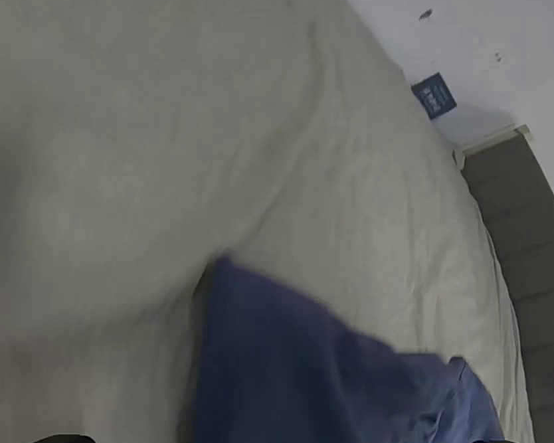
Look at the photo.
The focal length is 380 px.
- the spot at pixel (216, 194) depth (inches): 8.1
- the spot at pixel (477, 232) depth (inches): 40.2
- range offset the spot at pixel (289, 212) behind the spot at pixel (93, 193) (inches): 4.5
